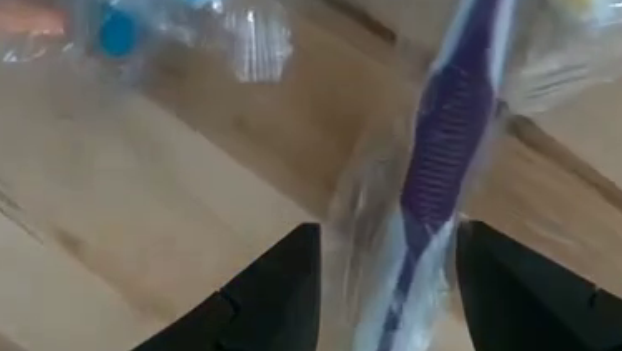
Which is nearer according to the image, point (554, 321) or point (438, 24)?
point (554, 321)

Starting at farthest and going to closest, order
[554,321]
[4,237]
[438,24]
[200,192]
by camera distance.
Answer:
[4,237], [200,192], [438,24], [554,321]

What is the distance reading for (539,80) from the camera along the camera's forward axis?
0.092 metres

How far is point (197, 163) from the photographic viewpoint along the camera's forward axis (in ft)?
0.377

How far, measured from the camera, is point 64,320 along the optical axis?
144 millimetres

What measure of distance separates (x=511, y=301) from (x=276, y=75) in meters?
0.058

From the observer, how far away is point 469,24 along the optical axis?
84mm

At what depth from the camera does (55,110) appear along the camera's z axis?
118 mm

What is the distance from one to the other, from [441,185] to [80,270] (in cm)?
9.1

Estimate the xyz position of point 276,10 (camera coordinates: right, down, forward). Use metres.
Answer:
(-0.006, -0.031, 0.100)

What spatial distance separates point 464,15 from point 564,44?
0.019 meters

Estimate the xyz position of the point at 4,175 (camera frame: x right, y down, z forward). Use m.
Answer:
(-0.071, 0.000, 0.131)

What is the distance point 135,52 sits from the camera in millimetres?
110

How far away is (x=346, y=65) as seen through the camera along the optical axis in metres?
0.100

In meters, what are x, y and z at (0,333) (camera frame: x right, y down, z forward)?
(-0.082, 0.042, 0.151)

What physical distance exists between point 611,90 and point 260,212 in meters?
0.071

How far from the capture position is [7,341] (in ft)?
0.499

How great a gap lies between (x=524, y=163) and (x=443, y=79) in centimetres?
2.5

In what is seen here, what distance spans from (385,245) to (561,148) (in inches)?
1.49

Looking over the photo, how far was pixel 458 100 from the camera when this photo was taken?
0.293 feet

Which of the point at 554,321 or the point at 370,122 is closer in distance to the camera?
the point at 554,321

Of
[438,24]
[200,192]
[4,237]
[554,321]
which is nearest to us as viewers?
[554,321]

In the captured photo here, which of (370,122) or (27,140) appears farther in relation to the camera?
(27,140)
